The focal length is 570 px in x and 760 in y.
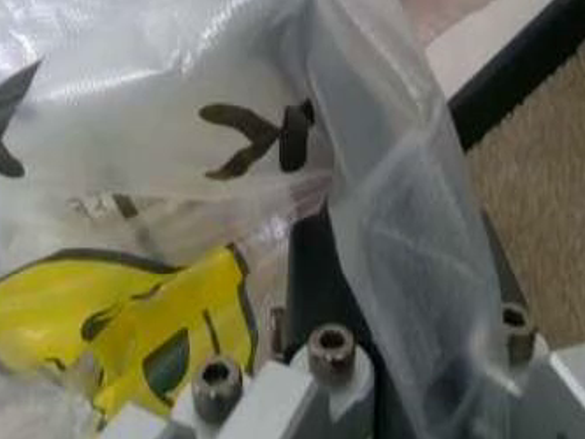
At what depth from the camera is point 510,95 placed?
0.497m

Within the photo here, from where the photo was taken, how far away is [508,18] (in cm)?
46.0

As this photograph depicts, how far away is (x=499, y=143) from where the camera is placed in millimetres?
506

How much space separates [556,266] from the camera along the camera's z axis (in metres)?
0.440

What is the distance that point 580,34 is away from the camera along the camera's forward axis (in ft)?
1.539

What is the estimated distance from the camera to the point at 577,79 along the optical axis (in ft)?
1.545
